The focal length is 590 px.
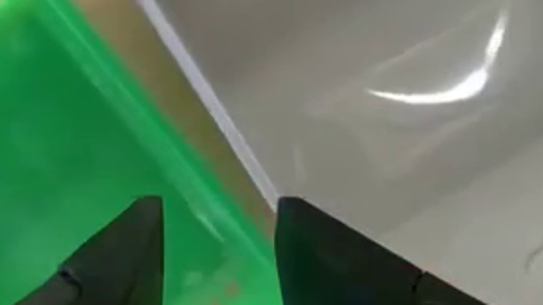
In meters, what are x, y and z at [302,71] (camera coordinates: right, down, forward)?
(0.010, -0.029, 0.211)

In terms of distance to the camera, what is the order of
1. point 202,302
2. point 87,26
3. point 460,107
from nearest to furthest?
point 87,26
point 202,302
point 460,107

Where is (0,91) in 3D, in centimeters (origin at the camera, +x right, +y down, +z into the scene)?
(-9.7, -2.2, 19.6)

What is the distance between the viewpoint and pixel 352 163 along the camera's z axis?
213 mm

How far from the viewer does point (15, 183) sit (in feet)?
0.653

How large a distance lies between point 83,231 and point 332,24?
116 mm

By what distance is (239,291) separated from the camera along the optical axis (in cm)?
18.6

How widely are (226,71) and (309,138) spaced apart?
0.123ft

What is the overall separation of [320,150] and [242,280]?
0.177 ft

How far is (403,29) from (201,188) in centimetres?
10.3

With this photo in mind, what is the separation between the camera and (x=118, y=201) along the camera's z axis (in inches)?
8.05

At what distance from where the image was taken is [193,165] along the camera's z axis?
149 millimetres

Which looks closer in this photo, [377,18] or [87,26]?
[87,26]

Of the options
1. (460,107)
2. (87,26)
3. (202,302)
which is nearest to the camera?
(87,26)

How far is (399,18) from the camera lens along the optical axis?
215 millimetres

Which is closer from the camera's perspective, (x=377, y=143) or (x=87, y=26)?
(x=87, y=26)

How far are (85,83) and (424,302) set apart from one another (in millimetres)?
158

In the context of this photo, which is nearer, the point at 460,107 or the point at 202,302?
the point at 202,302

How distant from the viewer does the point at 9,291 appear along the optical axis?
201 mm

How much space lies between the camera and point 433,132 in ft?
0.711

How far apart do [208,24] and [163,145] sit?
66 millimetres

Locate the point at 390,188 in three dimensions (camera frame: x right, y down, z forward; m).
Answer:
(0.040, 0.012, 0.214)

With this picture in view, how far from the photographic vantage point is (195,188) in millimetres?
159
